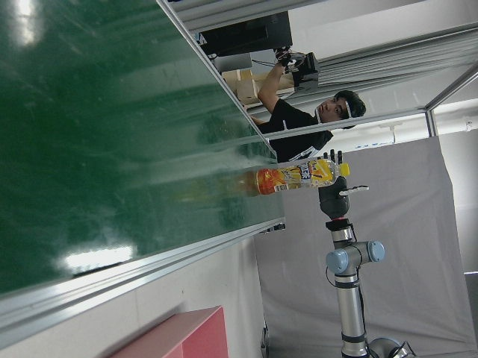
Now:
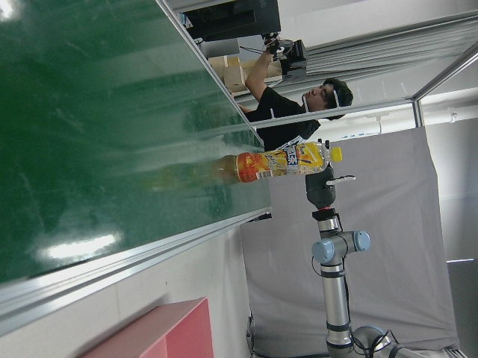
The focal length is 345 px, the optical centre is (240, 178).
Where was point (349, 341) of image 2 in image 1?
[364, 353]
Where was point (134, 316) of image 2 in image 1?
[151, 324]
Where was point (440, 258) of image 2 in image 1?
[457, 269]
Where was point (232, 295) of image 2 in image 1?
[246, 306]
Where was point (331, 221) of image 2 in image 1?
[345, 231]
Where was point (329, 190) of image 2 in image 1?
[342, 200]
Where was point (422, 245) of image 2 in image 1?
[438, 256]
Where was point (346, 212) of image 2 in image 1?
[360, 223]
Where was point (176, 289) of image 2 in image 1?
[192, 298]
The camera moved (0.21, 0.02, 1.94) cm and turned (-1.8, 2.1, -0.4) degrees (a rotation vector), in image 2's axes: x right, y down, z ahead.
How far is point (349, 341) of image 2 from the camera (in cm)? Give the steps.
Match in image 1: (364, 353)
Lens distortion: small
With the camera's turn undone = (364, 353) rotated by (1.8, -2.1, 0.4) degrees = (347, 338)
Disparity in y = 338 - 341 = -3 px, too small to triangulate
Estimated depth ≈ 114.8 cm
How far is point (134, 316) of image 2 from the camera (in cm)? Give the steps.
Match in image 1: (151, 324)
Lens distortion: small
With the camera's turn undone = (151, 324) rotated by (1.8, -2.1, 0.4) degrees = (138, 312)
Disparity in x = 138 - 134 = 4 px, too small to triangulate
Estimated depth ≈ 62.7 cm
